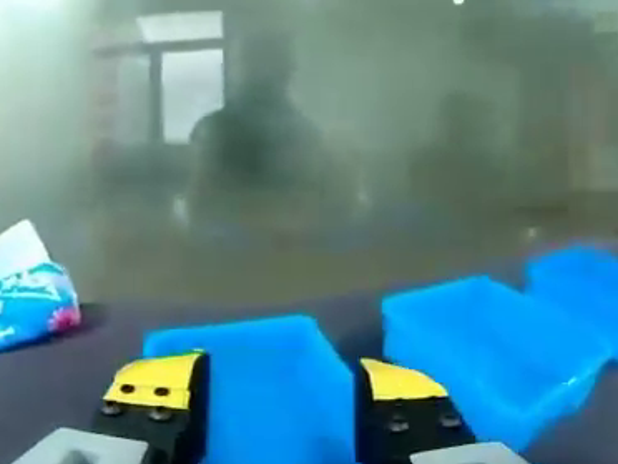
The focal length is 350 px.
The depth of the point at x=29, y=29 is 0.261m.
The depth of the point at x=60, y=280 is 0.277m.
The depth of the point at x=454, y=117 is 0.432m.
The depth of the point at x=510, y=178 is 0.486m.
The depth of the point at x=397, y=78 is 0.398m.
